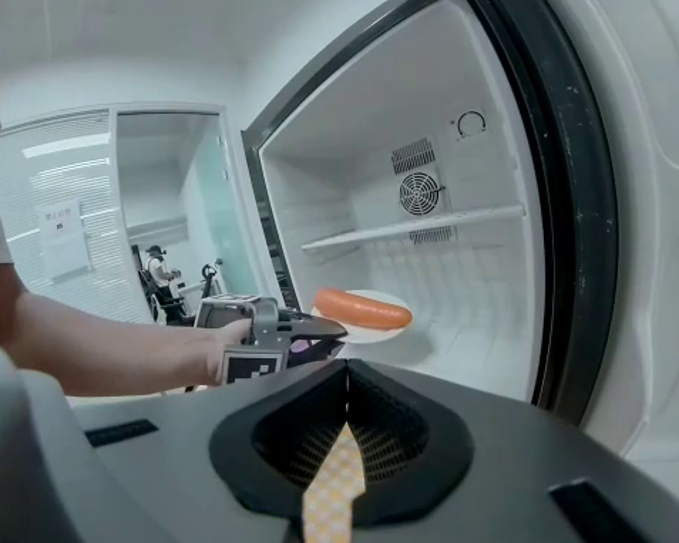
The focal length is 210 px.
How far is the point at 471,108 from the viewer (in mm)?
228

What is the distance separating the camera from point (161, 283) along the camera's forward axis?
93.02 inches

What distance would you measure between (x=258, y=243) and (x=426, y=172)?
1523mm

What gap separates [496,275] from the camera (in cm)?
28.9

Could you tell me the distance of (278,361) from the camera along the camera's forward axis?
0.603ft

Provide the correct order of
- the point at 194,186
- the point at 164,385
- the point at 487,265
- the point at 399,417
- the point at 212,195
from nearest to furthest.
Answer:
the point at 399,417 → the point at 164,385 → the point at 487,265 → the point at 212,195 → the point at 194,186

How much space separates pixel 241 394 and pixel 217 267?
246.5cm

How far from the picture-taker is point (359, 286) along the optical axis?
453mm

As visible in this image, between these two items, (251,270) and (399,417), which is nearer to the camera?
(399,417)

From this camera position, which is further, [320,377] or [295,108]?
[295,108]

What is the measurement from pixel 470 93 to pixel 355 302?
33.3 cm

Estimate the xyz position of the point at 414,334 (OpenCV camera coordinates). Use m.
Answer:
(0.130, 0.111, 0.355)

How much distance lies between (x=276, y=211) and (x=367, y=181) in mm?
184

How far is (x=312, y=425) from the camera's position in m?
0.079

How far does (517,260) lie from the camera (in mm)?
261

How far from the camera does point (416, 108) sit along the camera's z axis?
242 mm

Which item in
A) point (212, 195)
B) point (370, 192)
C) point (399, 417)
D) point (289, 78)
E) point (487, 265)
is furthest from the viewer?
point (212, 195)

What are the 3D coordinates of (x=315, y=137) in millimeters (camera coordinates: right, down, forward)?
(-38, -202, 291)

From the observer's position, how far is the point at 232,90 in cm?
136.9

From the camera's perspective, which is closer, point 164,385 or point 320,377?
point 320,377

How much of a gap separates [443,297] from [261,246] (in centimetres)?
152.3

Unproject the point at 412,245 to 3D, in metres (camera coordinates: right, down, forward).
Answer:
(0.133, -0.048, 0.379)

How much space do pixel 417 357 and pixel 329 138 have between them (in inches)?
14.22
